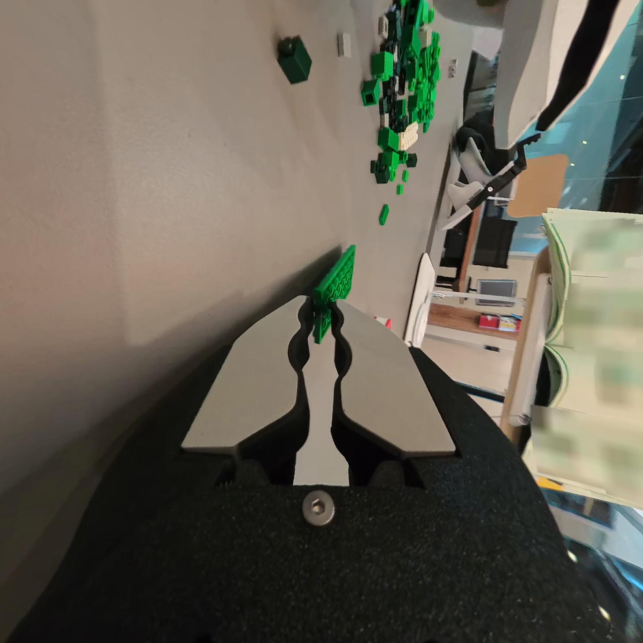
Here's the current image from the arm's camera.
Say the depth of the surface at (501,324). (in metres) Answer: 2.095 metres
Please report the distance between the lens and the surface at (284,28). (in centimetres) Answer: 10.0 centimetres
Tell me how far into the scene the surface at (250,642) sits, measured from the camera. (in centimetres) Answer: 3.6 centimetres
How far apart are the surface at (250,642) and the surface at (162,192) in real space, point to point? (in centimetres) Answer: 9.4 centimetres
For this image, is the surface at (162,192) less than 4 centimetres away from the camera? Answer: nope
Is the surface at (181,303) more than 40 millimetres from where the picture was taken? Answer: yep
